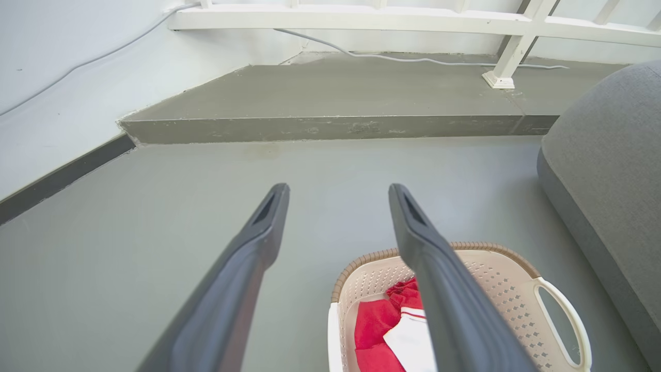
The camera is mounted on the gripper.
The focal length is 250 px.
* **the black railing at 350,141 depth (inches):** Not in frame
* **white railing (x, y):** 361,18
